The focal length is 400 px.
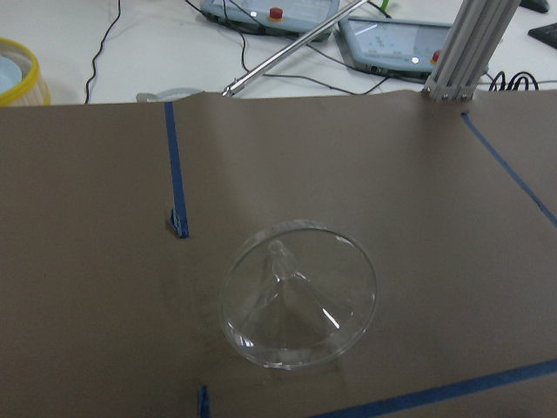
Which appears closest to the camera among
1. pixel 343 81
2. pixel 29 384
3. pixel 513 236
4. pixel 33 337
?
pixel 29 384

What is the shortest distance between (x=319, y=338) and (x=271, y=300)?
0.160ft

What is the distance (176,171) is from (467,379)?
1.065 feet

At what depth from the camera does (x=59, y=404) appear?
26.5 centimetres

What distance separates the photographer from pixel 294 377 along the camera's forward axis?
0.294 m

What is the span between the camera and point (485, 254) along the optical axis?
15.51 inches

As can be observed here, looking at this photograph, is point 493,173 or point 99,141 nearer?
point 99,141

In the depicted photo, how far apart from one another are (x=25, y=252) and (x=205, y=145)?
206 mm

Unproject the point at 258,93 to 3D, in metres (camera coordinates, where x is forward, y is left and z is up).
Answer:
(0.729, 0.036, 0.212)

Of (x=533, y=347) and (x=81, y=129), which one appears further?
(x=81, y=129)

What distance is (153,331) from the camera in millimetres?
305

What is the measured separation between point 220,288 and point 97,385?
0.364 feet

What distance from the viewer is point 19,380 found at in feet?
0.892

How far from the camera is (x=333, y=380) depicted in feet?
0.972

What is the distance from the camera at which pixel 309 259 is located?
36.7 cm

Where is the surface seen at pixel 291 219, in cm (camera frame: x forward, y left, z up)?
(39.7, -1.2, -0.7)

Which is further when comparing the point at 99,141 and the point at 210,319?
the point at 99,141

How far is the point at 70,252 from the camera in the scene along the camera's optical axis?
344 mm

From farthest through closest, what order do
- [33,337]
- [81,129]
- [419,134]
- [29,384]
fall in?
[419,134], [81,129], [33,337], [29,384]

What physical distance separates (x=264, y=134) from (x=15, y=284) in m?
0.291

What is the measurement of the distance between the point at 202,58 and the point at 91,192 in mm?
488

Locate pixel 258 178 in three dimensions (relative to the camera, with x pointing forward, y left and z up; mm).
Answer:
(430, 22, 35)

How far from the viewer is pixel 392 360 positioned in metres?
0.312
